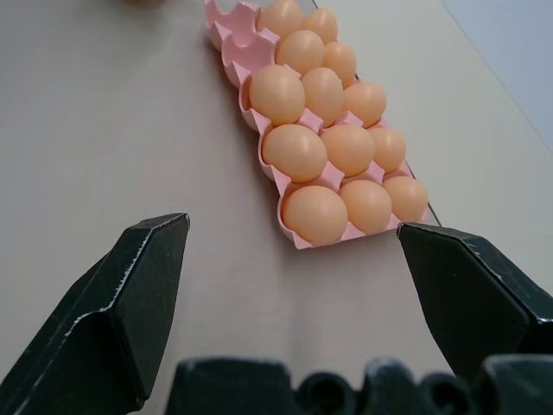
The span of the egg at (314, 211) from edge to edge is 4cm.
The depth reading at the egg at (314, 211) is 21cm.
